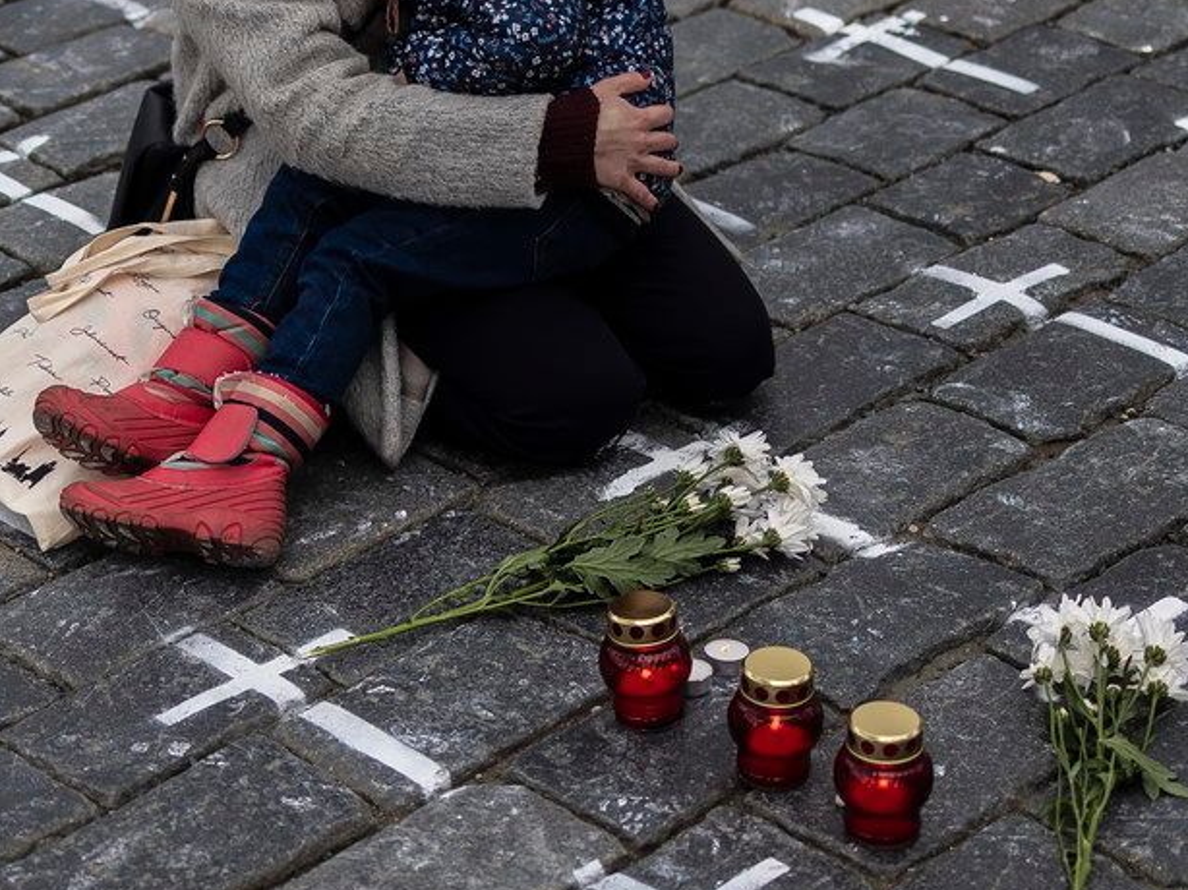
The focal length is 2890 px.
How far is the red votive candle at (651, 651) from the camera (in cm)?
358.6
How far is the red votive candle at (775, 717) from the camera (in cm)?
347.1
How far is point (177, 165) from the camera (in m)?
4.54
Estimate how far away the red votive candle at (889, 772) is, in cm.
336.3
